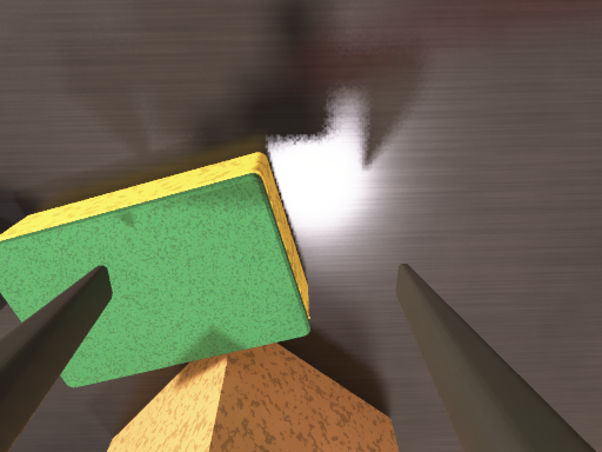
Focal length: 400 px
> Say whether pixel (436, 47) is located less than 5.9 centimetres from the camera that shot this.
no
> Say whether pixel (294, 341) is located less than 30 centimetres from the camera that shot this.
yes
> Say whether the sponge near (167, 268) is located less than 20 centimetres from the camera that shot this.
yes
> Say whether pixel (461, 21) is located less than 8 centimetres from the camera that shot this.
no
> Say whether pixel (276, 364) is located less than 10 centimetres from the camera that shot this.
no
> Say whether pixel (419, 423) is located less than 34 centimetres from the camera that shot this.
yes
